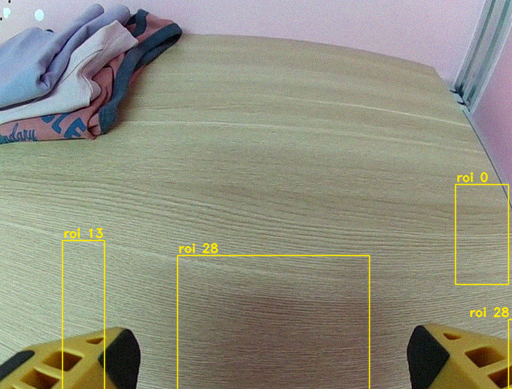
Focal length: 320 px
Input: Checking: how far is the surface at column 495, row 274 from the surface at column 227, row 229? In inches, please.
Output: The 3D distance between the surface at column 495, row 274 and the surface at column 227, row 229 comes to 8.1 in.
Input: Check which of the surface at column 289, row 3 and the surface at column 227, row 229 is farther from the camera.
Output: Of the surface at column 289, row 3 and the surface at column 227, row 229, the one sitting further away is the surface at column 289, row 3.
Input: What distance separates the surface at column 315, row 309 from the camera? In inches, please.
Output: In this image, the depth of the surface at column 315, row 309 is roughly 6.7 in.
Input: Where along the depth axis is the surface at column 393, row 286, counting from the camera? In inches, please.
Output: From the viewpoint of this photo, the surface at column 393, row 286 is 7.1 in away.
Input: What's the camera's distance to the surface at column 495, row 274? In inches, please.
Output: The surface at column 495, row 274 appears at a camera distance of 7.2 in.
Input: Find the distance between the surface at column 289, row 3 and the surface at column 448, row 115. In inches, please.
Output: The distance separating the surface at column 289, row 3 and the surface at column 448, row 115 is roughly 9.4 in.
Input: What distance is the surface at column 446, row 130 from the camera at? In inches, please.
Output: The estimated depth of the surface at column 446, row 130 from the camera is 11.3 in.
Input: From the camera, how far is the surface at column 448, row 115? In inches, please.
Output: The scene depth at the surface at column 448, row 115 is 12.0 in.
